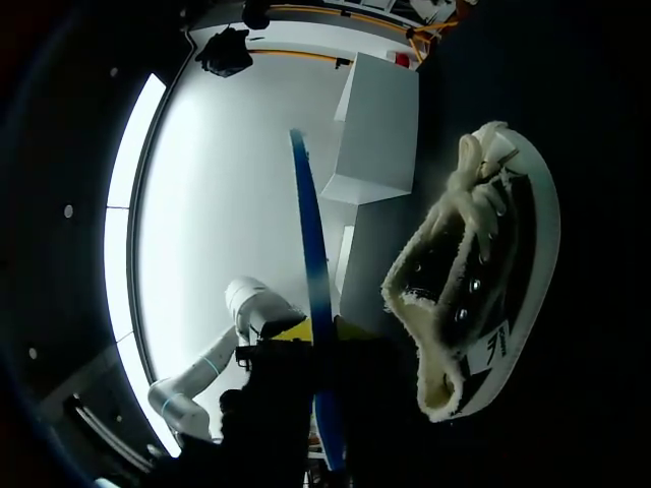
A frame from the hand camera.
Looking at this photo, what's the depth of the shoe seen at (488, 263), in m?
0.097 m
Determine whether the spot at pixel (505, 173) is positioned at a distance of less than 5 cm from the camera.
No
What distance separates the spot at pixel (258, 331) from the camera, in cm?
22.7 cm
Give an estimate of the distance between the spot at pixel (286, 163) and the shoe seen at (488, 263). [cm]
155.7 cm
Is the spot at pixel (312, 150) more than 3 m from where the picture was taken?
No
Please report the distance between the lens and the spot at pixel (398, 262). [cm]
16.1 cm
